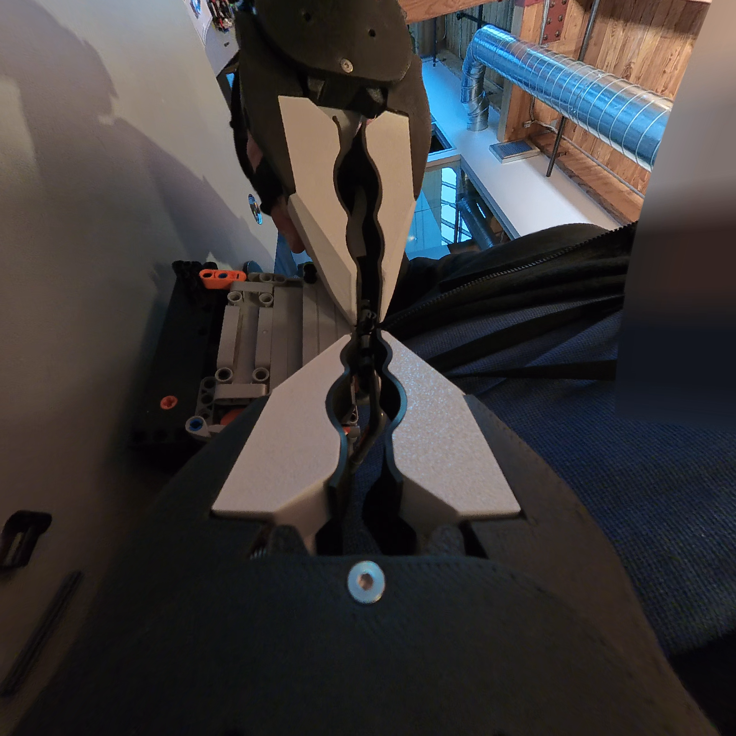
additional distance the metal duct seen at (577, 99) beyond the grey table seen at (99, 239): 181.2 cm
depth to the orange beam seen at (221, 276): 17.4 cm
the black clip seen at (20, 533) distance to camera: 9.7 cm
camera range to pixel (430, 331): 27.7 cm
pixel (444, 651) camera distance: 4.2 cm
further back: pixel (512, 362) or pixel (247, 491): pixel (512, 362)
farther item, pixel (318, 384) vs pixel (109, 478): pixel (109, 478)
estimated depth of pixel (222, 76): 169.5 cm
